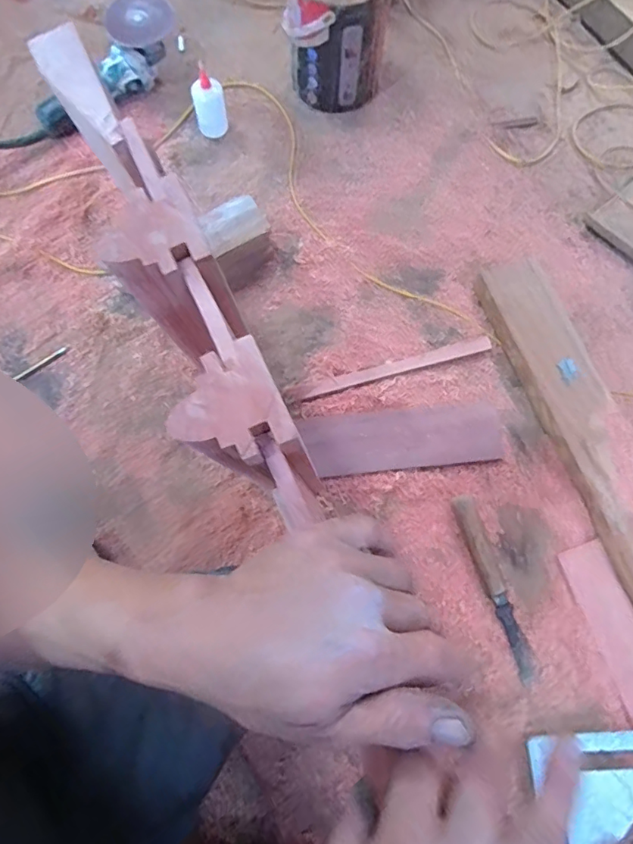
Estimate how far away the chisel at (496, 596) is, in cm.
72.9
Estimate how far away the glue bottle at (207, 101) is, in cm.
93.3
